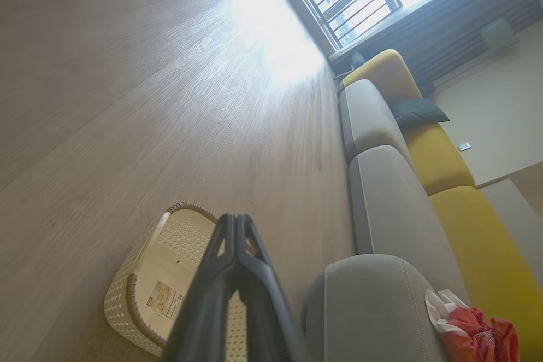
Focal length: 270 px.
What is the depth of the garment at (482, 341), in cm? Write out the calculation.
Physical size ≈ 14.2 cm
Opposite edges: (443, 342), (518, 341)
Apparent size = √((518 − 443)² + (342 − 341)²) = 75 px
Depth = focal length × physical size ÷ apparent size = 270 × 14.2 ÷ 75 = 51.1 cm
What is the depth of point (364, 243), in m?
1.326
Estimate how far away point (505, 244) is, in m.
1.418
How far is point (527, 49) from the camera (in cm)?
265.3
